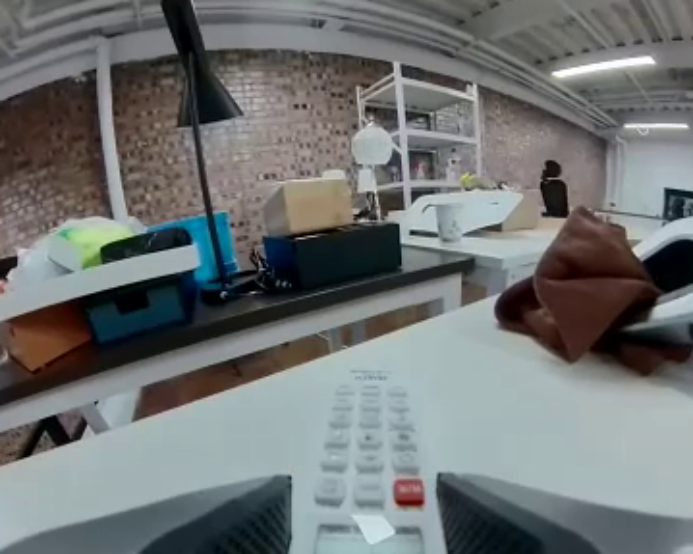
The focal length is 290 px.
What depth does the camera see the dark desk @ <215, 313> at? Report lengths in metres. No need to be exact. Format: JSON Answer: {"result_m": 0.41}
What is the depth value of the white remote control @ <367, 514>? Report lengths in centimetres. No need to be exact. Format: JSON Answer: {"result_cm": 7}
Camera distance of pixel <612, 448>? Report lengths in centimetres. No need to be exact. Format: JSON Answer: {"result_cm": 10}
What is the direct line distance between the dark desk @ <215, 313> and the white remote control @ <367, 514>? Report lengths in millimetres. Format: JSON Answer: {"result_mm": 391}
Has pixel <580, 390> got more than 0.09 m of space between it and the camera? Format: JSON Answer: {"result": true}
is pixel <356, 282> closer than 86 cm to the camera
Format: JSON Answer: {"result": true}
